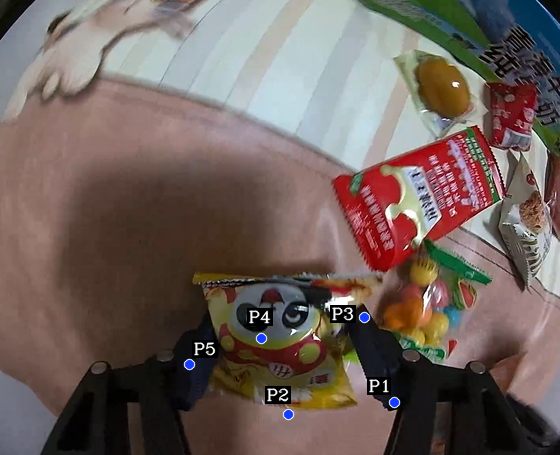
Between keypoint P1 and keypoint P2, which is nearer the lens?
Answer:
Keypoint P1 is the nearer one.
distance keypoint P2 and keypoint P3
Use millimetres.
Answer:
About 92 millimetres.
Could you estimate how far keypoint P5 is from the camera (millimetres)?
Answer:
Maybe 69 millimetres.
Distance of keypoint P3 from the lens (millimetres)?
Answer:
That's 92 millimetres.
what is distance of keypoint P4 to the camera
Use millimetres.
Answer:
It's about 86 millimetres away.
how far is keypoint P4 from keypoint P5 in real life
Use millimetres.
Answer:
My estimate is 30 millimetres.
